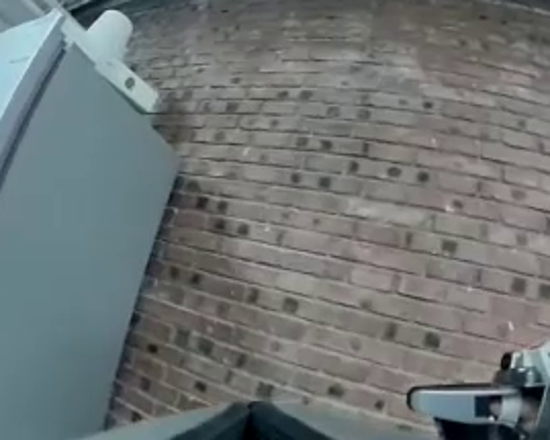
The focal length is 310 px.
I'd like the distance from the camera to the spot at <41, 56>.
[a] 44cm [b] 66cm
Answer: a
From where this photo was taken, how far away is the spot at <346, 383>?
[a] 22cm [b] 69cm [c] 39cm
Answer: b
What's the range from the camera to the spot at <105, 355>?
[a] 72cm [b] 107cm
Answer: a
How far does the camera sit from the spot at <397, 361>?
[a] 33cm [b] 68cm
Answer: b
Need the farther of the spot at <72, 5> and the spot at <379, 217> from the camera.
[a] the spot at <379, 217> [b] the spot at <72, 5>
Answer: b
